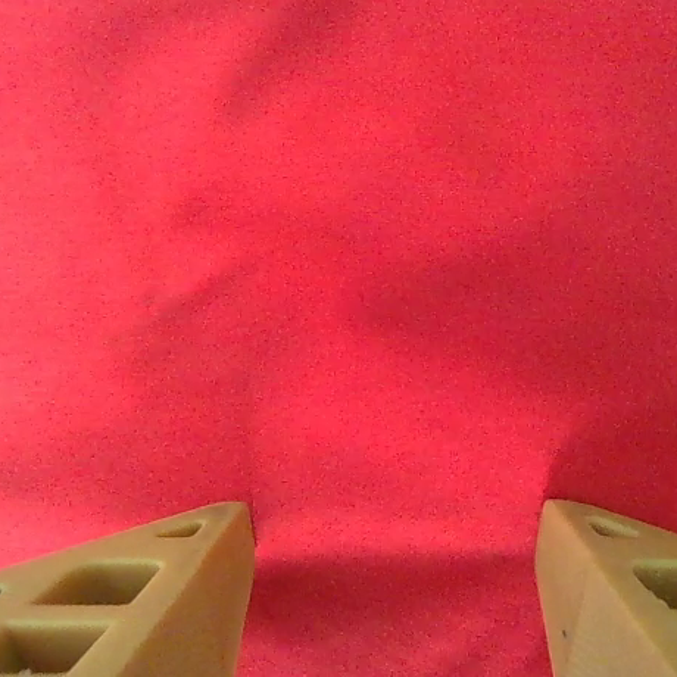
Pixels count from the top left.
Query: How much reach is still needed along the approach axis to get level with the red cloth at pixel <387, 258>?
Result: 1.0 cm.
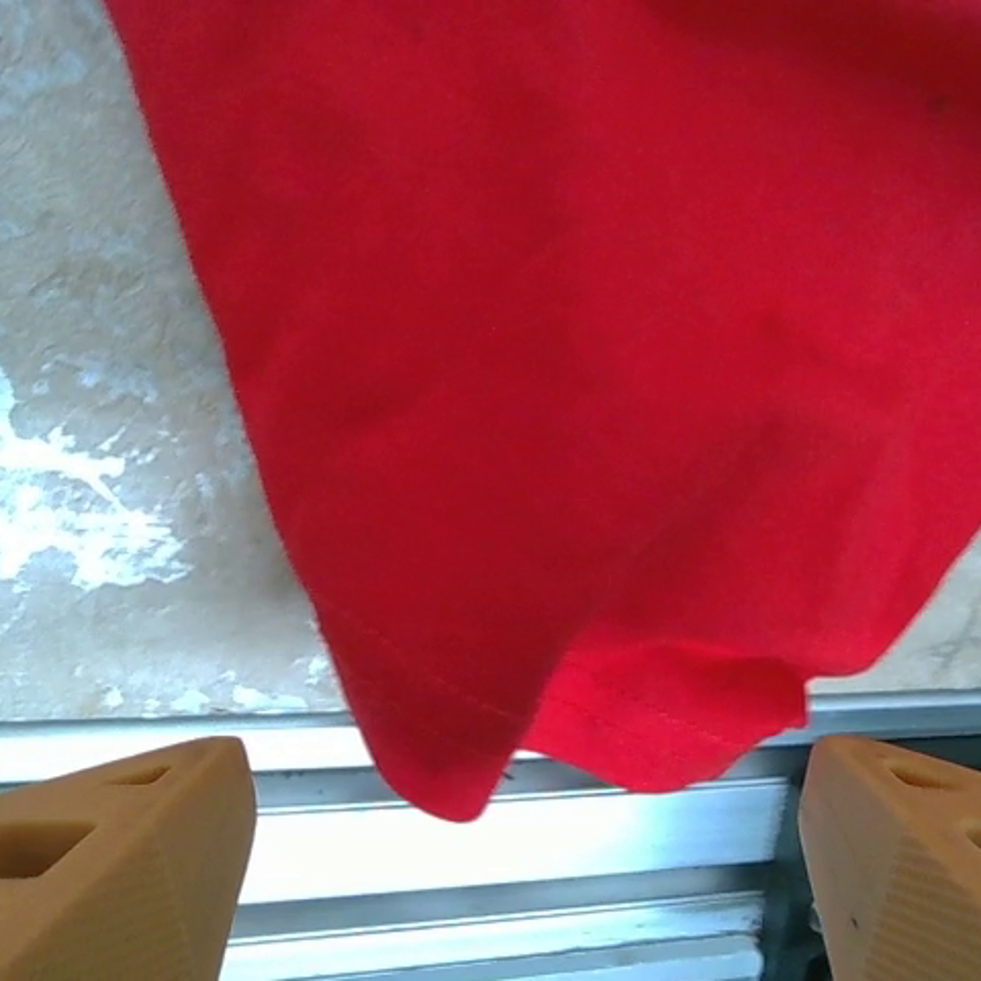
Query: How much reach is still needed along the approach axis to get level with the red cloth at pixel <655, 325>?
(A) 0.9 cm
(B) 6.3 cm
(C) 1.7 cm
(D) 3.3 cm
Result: B
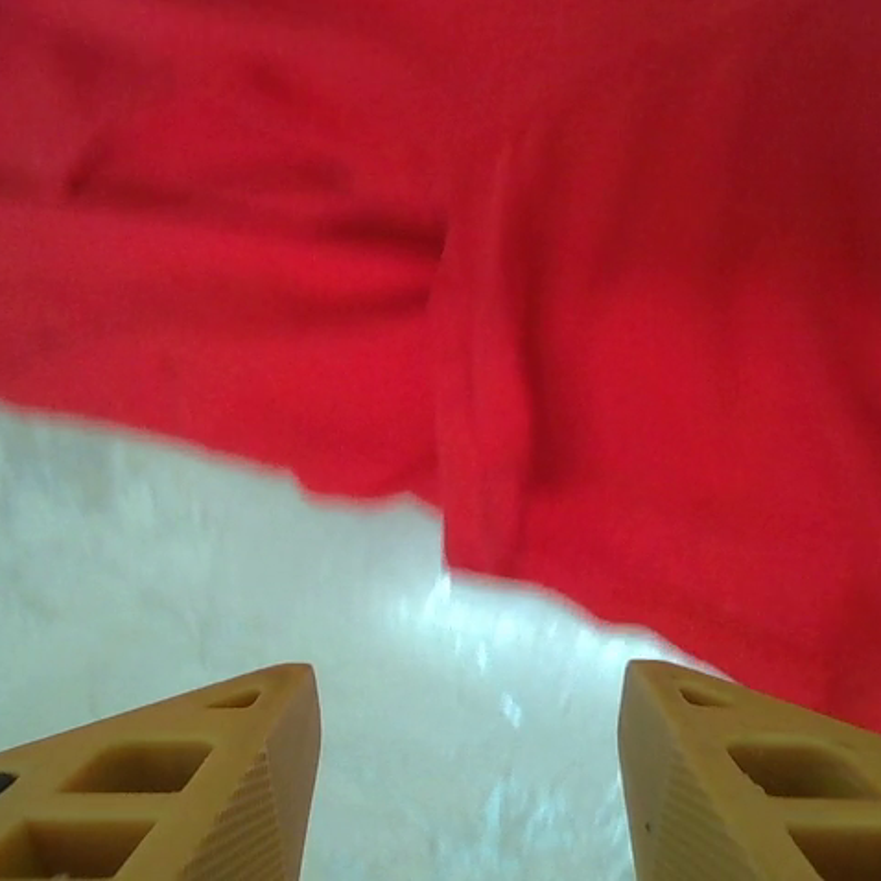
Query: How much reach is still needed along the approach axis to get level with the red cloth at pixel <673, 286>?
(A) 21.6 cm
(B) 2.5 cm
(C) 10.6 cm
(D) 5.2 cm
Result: C
